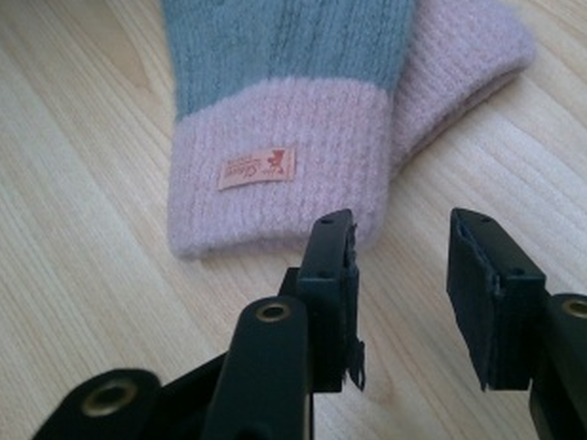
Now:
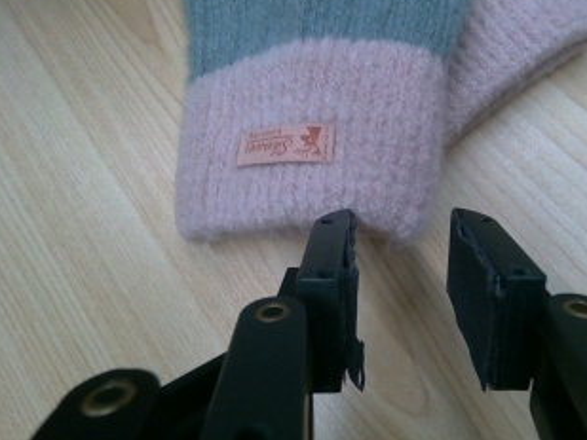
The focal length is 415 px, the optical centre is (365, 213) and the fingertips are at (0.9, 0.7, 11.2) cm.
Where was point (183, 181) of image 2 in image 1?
[173, 206]
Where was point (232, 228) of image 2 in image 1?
[214, 244]
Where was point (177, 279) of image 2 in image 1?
[170, 293]
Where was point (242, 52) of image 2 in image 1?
[222, 93]
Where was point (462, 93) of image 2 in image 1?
[409, 120]
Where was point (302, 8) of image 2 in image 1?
[269, 54]
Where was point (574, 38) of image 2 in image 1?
[501, 70]
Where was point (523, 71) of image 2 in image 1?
[459, 99]
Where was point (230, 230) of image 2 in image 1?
[213, 246]
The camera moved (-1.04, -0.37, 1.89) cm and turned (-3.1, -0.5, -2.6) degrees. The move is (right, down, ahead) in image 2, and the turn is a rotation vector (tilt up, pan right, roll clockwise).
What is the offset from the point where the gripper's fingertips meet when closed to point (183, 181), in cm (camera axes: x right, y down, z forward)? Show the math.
Match in image 1: (173, 206)
Lens distortion: small
Without the rotation = (173, 206) rotated by (3.1, 0.5, 2.6) degrees = (178, 175)
Shift in y = 175 − 181 = -6 px, too small to triangulate
Depth ≈ 12.6 cm
Right of the camera = (x − centre x) × depth ÷ focal length = (183 − 365) × 12.6 ÷ 415 = -5.5 cm
Down from the camera = (y − centre y) × depth ÷ focal length = (181 − 213) × 12.6 ÷ 415 = -1.0 cm
From the fingertips = (right, down, depth) − fingertips = (-5.5, -1.0, 12.6) − (0.9, 0.7, 11.2) = (-6.4, -1.7, 1.4) cm
Between the fingers? no
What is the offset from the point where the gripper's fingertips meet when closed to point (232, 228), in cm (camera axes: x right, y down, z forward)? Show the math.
Match in image 1: (214, 244)
Lens distortion: small
Without the rotation = (214, 244) rotated by (3.1, 0.5, 2.6) degrees = (218, 215)
Shift in x = 218 − 232 = -14 px
Pixels from centre = 218 − 365 = -147 px
Depth = (focal length × move right − pixels from centre × move ahead) ÷ shift = (415 × (-1.04) − (-147) × 1.89) ÷ (-14) = (-431.6 − (-277.83)) ÷ (-14) = -153.77 ÷ (-14) = 11.0 cm
Right of the camera = (x − centre x) × depth ÷ focal length = (232 − 365) × 11.0 ÷ 415 = -3.5 cm
Down from the camera = (y − centre y) × depth ÷ focal length = (228 − 213) × 11.0 ÷ 415 = 0.4 cm
From the fingertips = (right, down, depth) − fingertips = (-3.5, 0.4, 11.0) − (0.9, 0.7, 11.2) = (-4.4, -0.3, -0.2) cm
Between the fingers? maybe
